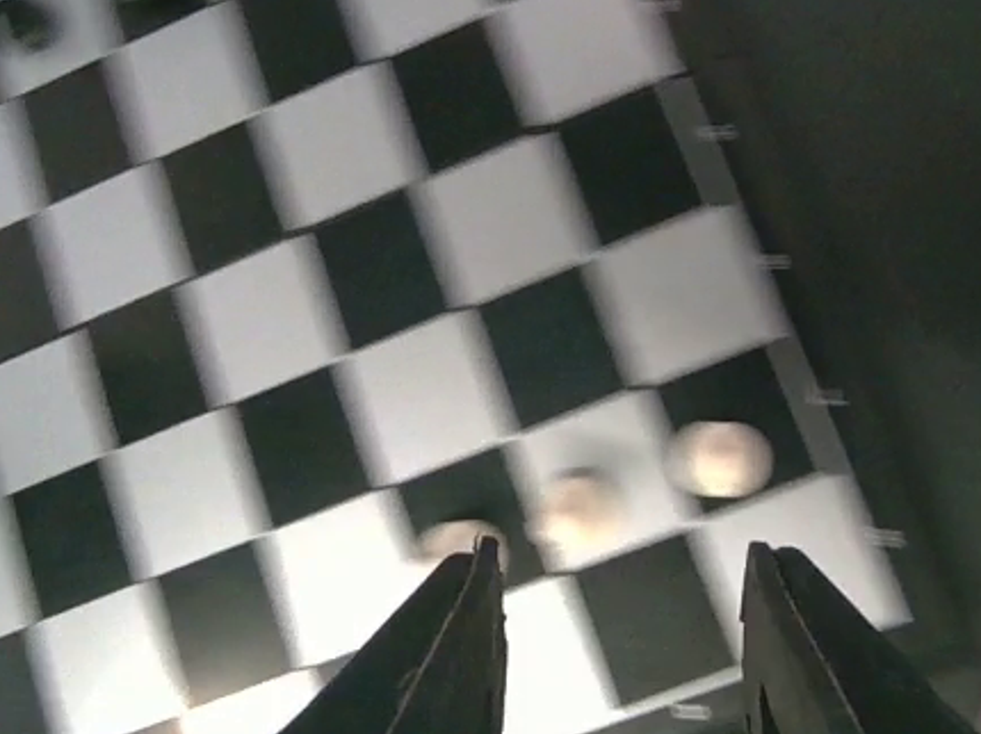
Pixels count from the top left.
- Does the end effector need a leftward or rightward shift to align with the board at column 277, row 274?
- Left.
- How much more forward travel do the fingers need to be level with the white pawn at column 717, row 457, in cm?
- About 8.3 centimeters.
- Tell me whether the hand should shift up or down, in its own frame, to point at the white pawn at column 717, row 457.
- Down.
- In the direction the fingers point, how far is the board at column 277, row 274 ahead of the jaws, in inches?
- About 4.7 inches.
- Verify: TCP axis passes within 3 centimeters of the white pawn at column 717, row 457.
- No.
